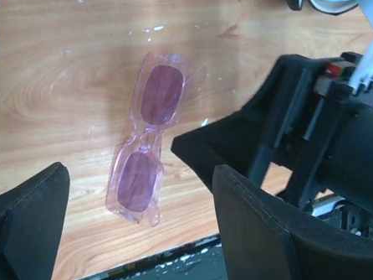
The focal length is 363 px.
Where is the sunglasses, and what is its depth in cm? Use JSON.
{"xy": [146, 138], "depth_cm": 32.4}
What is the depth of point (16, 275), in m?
0.090
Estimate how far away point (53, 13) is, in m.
0.273
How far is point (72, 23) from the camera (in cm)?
28.0
